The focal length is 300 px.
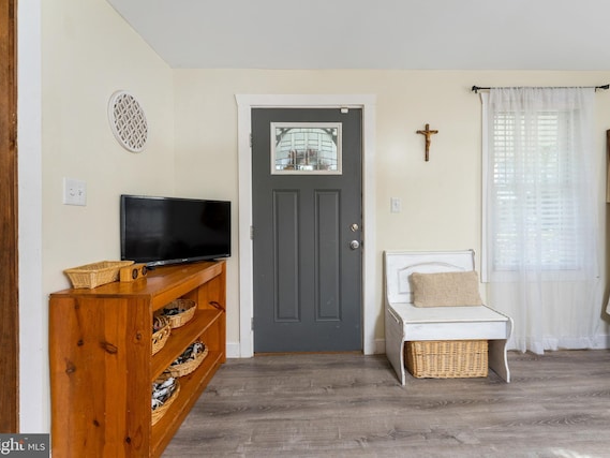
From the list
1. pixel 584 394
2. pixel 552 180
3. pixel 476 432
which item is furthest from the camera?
pixel 552 180

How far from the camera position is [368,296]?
7.79 ft

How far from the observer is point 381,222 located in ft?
7.79

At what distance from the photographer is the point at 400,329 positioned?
1.97m

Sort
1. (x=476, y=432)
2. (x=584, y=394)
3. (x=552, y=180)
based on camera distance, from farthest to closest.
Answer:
(x=552, y=180) → (x=584, y=394) → (x=476, y=432)

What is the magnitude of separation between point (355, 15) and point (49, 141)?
1665 mm

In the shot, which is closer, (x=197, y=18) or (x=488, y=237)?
(x=197, y=18)

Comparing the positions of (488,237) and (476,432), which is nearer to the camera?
(476,432)

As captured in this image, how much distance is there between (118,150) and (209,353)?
1.48 meters

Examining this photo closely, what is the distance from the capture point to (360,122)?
2364 mm

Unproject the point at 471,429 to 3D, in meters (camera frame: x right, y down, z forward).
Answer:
(0.86, 1.03, 1.52)

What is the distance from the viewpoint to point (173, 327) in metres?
1.82

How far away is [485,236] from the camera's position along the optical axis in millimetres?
2340

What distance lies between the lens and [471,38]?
1919 millimetres

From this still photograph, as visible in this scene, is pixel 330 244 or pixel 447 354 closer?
pixel 447 354

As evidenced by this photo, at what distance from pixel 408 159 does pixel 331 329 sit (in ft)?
4.88

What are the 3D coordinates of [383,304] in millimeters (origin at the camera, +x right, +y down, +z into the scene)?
(630, 598, 2393)

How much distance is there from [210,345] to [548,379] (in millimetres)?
2354

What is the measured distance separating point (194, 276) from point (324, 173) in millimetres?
1219

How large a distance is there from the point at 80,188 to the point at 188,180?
0.94 meters

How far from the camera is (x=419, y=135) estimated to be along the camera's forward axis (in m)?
2.36

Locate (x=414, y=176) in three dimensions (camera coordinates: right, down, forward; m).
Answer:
(0.87, -0.42, 2.37)

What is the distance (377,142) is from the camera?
7.71 feet
